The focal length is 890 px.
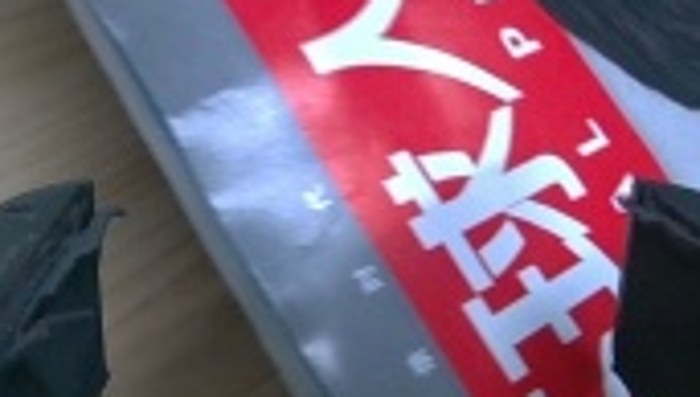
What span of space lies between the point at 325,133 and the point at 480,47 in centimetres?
3.1

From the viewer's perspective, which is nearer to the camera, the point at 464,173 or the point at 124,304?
the point at 464,173

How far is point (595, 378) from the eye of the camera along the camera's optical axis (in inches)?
3.89

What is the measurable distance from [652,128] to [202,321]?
0.079 metres

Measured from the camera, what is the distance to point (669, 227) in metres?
0.089

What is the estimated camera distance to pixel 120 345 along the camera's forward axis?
0.145 m

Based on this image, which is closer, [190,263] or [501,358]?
[501,358]

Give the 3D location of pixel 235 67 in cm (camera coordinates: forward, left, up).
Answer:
(10.9, 1.4, 1.6)

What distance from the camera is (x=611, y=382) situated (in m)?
0.098

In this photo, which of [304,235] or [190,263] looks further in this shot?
[190,263]

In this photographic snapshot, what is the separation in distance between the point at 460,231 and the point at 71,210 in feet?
0.159

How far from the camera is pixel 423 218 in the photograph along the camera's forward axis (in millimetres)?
111

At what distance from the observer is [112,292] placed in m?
0.148

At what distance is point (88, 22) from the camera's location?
0.350 ft

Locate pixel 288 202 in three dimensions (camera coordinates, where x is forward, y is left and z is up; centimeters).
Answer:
(10.4, 0.7, 0.0)

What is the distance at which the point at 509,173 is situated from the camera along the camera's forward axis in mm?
121

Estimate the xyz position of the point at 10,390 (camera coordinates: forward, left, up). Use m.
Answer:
(0.070, 0.028, -0.016)

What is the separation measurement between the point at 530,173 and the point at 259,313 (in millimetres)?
45

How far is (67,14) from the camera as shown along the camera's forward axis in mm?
165

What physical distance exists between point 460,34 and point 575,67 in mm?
20
